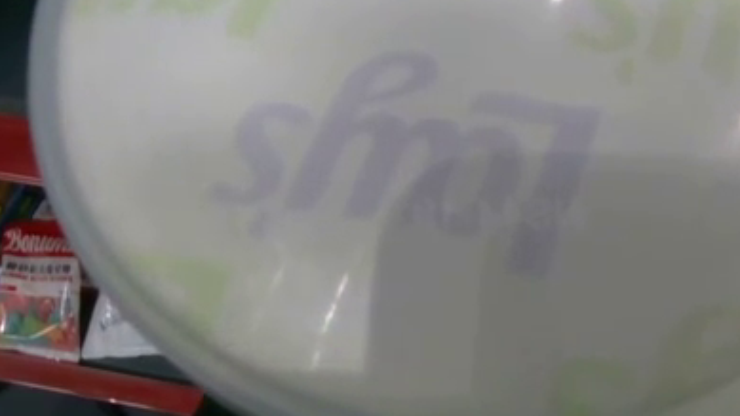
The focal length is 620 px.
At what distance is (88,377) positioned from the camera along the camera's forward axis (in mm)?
712

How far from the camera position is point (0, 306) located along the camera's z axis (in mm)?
732

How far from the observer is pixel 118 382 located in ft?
2.321

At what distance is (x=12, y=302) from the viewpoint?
28.84 inches

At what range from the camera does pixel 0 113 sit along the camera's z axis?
0.358 metres

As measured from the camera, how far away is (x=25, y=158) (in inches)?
14.48
